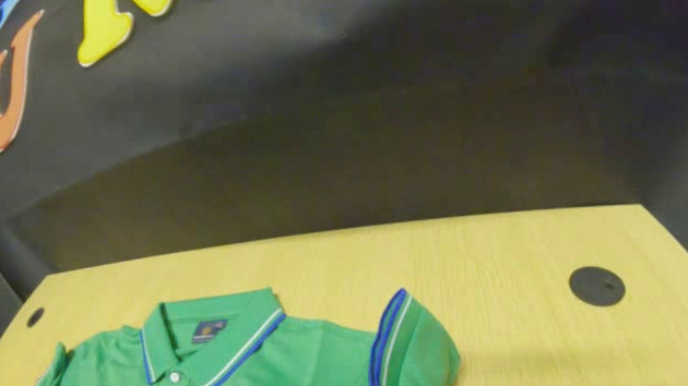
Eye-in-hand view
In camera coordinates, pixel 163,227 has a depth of 17 inches.
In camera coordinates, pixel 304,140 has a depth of 13 inches.
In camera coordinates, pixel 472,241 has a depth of 13 inches.
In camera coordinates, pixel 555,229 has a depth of 13 inches.
